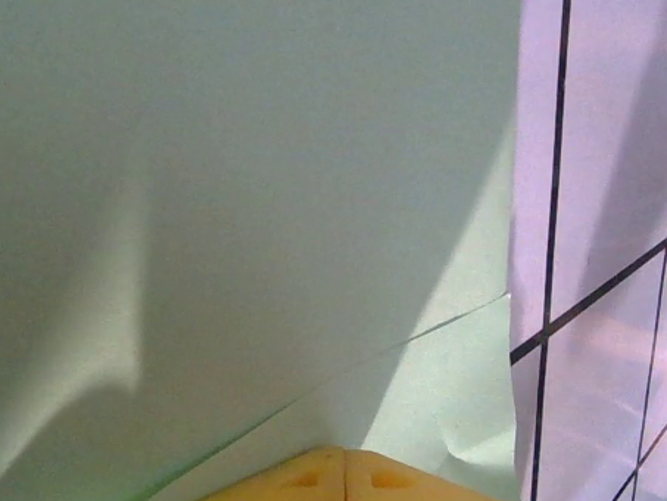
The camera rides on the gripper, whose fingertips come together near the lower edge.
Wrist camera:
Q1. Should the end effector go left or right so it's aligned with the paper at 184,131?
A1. Left for the paper at 184,131.

